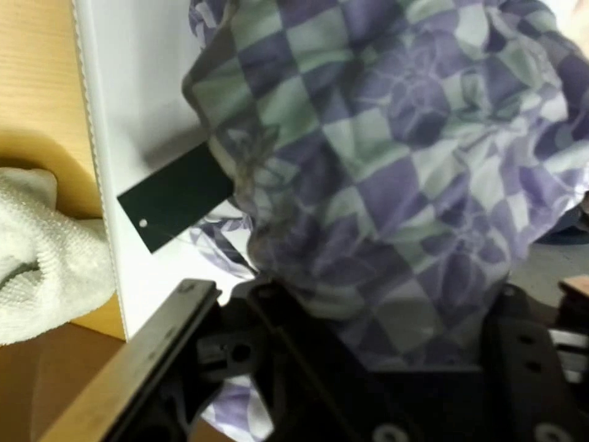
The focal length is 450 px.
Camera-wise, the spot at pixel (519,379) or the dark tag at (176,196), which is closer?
the spot at pixel (519,379)
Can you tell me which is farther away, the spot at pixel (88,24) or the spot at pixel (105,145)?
the spot at pixel (105,145)
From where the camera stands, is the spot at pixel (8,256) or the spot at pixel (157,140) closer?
the spot at pixel (157,140)
